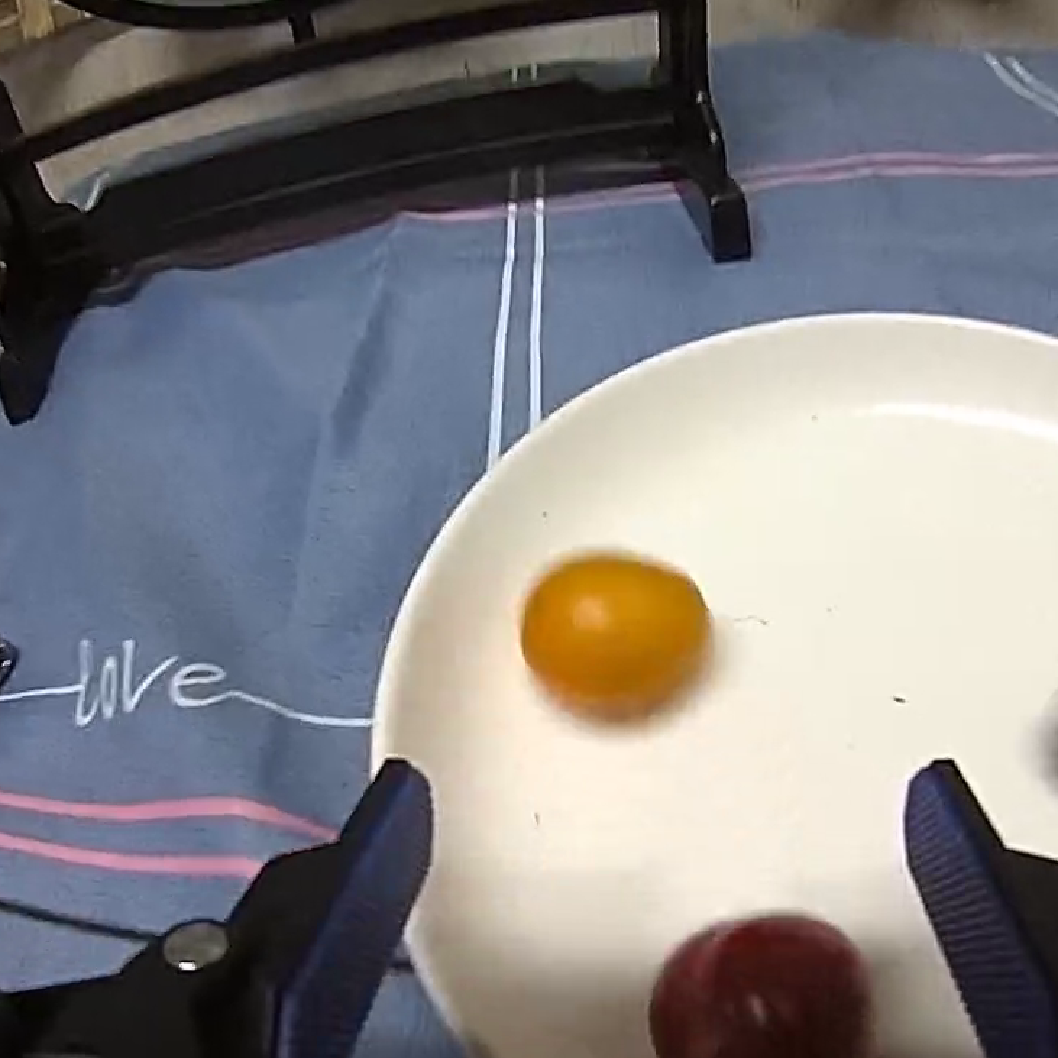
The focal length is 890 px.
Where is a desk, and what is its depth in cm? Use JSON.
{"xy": [230, 434], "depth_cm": 29.1}
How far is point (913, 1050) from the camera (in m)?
0.15
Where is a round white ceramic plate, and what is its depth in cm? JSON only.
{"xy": [954, 434], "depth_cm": 25.5}
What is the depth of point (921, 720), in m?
0.20
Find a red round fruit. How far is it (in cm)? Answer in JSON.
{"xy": [760, 1012], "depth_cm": 12.6}
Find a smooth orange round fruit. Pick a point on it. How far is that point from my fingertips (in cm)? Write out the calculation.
Where the fingertips would meet: pixel (662, 773), depth ≈ 13.1 cm
Smooth orange round fruit: pixel (614, 633), depth ≈ 18.7 cm
Ahead = object depth - fingertip depth = 18.7 - 13.1 = 5.6 cm
Right of the fingertips ≈ -1.0 cm
Down from the fingertips ≈ -1.6 cm
Straight-line distance = √(ahead² + right² + down²) = √(5.6² + (-1.0)² + (-1.6)²) = 5.9 cm
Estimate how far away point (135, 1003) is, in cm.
6.2
